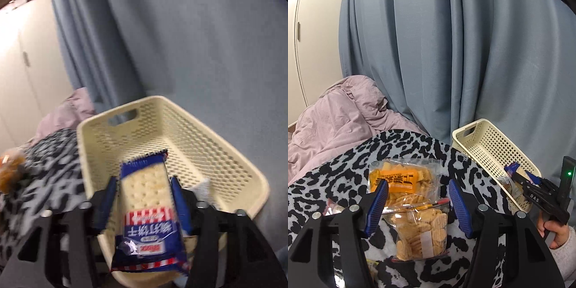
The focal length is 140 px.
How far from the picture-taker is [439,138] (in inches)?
19.10

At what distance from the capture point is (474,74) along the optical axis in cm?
31.8

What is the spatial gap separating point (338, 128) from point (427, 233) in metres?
0.655

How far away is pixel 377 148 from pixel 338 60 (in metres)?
1.053

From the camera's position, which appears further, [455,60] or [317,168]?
[455,60]

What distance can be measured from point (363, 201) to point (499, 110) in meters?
0.433

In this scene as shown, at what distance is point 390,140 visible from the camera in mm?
349

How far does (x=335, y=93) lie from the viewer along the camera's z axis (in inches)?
26.48

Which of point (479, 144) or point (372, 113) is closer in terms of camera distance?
point (479, 144)

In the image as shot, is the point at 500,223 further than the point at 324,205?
No

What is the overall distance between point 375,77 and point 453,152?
2.364 feet

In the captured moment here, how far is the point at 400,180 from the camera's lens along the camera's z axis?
180 millimetres

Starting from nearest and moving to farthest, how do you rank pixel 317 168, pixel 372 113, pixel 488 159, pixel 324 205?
pixel 324 205 → pixel 317 168 → pixel 488 159 → pixel 372 113

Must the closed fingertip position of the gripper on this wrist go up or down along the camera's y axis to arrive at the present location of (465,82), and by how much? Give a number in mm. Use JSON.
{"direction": "up", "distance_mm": 204}

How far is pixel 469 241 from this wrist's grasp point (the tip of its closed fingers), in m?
0.148

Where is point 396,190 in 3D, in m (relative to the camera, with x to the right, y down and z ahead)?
(-0.048, 0.063, 0.174)

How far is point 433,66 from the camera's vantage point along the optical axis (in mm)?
344

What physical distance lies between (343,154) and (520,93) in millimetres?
513

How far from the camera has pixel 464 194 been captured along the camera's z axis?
0.306ft

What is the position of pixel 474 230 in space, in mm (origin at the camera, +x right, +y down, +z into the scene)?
(25, 47, 63)

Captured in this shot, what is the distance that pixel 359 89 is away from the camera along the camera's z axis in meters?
0.764

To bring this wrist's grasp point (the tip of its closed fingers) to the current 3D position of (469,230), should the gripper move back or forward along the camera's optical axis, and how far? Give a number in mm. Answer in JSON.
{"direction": "back", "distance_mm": 65}

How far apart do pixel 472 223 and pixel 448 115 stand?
390 millimetres

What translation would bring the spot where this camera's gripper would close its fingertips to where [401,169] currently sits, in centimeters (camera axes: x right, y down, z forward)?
(-3.4, 0.2, 7.0)

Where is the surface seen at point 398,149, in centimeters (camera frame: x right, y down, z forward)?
(-8.2, 1.3, 32.6)

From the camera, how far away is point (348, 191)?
0.216m

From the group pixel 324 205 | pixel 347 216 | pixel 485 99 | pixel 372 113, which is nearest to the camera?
pixel 347 216
